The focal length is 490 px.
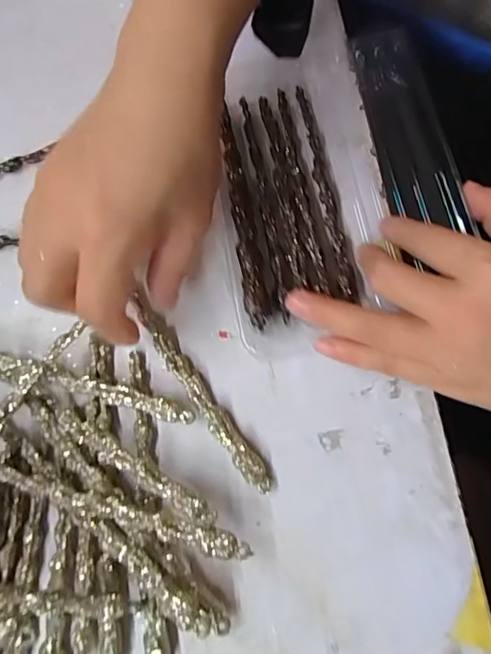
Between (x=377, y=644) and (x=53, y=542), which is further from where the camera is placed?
(x=53, y=542)

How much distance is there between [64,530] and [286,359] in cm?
14.2

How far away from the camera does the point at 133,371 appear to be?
0.29 m

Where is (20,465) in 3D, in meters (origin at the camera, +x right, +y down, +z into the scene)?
(-0.113, 0.065, 0.292)

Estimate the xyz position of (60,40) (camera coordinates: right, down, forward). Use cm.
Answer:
(-13.5, -21.6, 34.9)

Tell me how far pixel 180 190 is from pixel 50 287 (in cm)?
7.9

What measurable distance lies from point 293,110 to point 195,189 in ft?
0.40

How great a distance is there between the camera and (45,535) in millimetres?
296

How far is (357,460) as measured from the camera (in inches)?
10.80

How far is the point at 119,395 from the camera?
287mm

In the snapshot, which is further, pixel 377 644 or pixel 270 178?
pixel 270 178

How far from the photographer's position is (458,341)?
0.22m

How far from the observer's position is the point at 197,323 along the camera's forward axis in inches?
11.76

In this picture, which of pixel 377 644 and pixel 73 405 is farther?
pixel 73 405

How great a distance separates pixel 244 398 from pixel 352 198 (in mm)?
136

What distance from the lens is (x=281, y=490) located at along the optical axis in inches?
11.08

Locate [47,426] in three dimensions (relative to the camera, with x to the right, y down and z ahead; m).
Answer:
(-0.100, 0.045, 0.288)

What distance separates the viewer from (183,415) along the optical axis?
0.28m

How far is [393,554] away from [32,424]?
206 mm

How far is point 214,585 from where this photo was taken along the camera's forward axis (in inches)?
11.04

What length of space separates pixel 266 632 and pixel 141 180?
0.741ft
